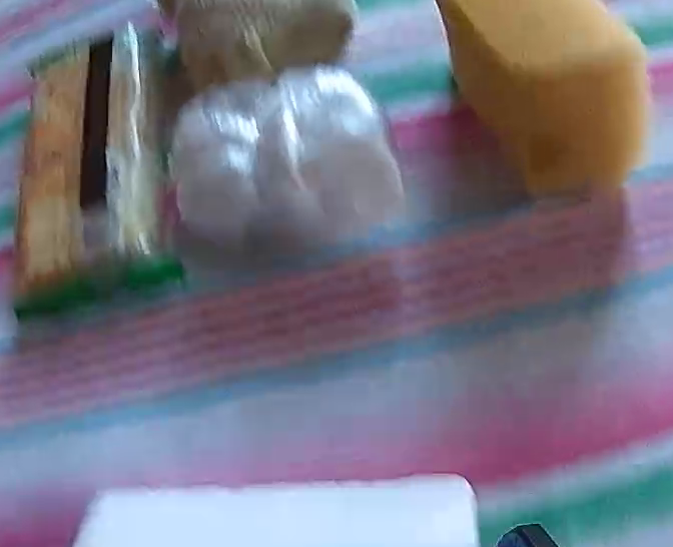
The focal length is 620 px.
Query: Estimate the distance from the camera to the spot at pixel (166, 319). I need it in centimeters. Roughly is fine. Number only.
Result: 17
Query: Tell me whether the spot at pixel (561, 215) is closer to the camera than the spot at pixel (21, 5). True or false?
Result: True.
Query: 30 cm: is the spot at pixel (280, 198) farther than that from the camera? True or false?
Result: False.
